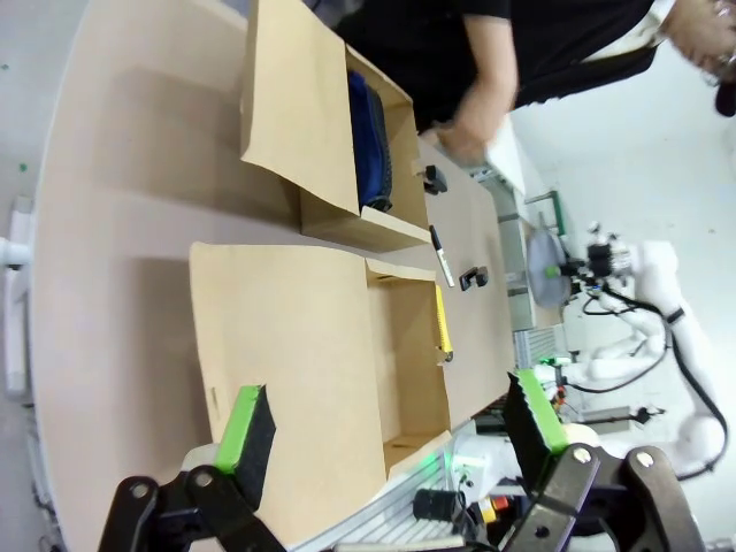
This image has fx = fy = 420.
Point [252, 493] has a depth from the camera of 4.0 in.
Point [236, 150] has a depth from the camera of 16.6 in.
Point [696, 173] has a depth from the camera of 95.9 in.
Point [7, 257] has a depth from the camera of 29.3 in.
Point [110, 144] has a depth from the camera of 11.8 in.
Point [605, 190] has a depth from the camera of 113.2 in.
